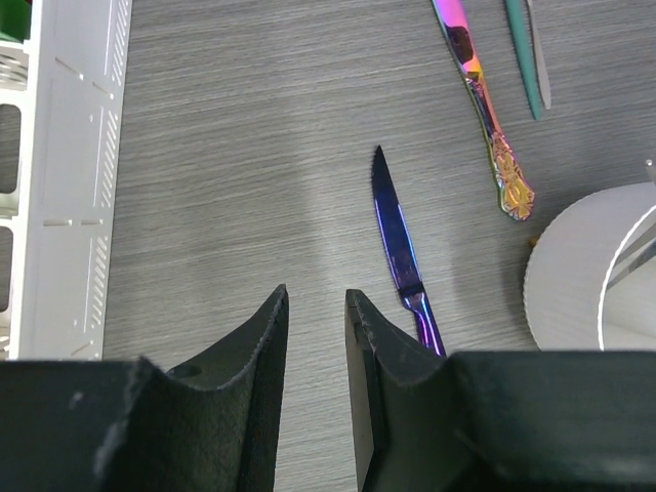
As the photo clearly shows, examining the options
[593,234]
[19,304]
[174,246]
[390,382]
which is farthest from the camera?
[174,246]

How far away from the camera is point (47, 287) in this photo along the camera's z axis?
0.207 m

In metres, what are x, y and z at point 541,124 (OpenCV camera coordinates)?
(0.157, -0.091, 0.294)

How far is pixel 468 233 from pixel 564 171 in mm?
86

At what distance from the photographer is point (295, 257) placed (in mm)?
286

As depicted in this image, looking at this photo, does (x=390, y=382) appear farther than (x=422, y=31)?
No

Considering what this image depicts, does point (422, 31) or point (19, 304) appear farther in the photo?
point (422, 31)

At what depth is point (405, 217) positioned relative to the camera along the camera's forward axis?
0.952ft

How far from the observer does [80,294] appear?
9.51 inches

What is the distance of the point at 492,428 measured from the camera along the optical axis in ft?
0.110

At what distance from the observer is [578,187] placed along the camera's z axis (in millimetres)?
299

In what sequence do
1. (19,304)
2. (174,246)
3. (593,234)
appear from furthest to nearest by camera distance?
1. (174,246)
2. (593,234)
3. (19,304)

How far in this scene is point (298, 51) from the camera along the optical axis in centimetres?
27.6

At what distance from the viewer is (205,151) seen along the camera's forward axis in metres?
0.275

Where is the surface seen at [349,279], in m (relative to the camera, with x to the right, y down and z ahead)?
(0.014, 0.022, 0.290)

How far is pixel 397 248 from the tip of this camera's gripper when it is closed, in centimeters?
15.0

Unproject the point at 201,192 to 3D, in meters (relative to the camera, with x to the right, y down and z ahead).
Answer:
(-0.088, -0.039, 0.277)

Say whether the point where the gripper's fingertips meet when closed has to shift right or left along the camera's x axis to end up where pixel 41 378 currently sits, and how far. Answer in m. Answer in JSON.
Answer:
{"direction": "left", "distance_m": 0.020}

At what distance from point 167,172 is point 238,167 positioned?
0.158 ft

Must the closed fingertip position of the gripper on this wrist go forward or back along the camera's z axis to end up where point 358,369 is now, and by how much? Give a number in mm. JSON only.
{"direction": "back", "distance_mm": 47}

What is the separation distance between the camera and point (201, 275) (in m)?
0.281

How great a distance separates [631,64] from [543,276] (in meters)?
0.183

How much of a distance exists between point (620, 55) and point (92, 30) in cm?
35.7

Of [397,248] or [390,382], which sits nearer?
[390,382]

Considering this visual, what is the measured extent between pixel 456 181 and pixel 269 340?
23.3cm

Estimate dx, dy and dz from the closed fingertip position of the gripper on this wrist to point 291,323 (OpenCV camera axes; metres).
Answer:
(-0.023, 0.036, 0.139)

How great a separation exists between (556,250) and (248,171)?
208mm
